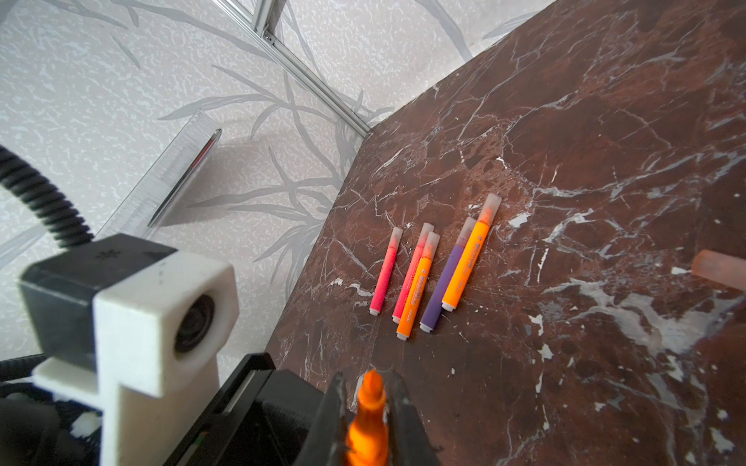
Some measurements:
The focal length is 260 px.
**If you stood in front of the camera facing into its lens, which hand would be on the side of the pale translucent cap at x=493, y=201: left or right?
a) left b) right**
a

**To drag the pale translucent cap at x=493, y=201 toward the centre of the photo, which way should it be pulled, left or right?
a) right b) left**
b

